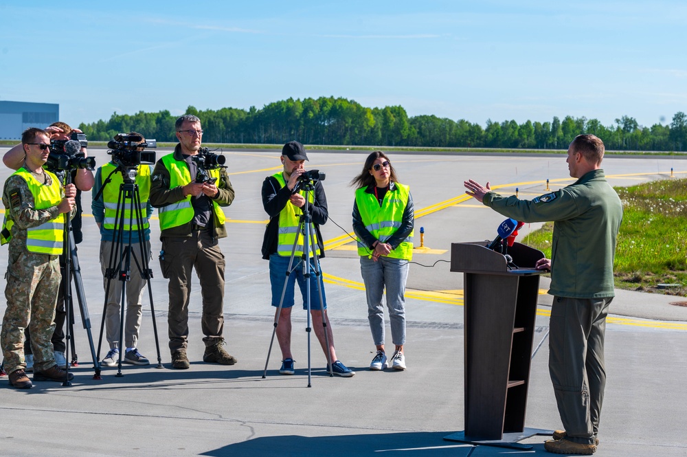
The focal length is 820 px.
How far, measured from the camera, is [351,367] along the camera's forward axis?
8234 mm

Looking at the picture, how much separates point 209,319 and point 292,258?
129 centimetres

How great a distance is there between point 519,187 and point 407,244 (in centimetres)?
3090

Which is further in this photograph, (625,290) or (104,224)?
(625,290)

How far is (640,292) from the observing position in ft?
42.3

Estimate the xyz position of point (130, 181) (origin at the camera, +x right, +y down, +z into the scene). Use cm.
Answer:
(-206, -45, 793)

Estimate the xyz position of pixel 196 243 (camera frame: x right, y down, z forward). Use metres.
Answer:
(-1.47, 0.15, 8.16)

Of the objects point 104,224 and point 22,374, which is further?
point 104,224

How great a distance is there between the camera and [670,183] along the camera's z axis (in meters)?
38.8

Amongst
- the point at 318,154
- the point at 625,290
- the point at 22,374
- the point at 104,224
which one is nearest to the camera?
the point at 22,374

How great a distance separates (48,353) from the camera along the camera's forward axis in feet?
24.7

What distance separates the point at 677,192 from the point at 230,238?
22.2 meters

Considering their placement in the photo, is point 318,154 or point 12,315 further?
point 318,154

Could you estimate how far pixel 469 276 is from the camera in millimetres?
5867

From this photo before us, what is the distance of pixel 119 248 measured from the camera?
8312 millimetres

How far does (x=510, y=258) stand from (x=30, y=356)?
4979 millimetres

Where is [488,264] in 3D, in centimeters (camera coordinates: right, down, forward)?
(102, 26, 575)

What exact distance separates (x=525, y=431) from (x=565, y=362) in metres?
0.79

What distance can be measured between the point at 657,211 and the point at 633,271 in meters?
11.9

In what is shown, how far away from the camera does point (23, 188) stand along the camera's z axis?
23.7 ft

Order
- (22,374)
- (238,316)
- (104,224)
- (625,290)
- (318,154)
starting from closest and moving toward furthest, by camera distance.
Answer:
(22,374) < (104,224) < (238,316) < (625,290) < (318,154)

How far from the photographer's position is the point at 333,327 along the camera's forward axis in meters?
10.1

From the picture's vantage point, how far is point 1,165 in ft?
164
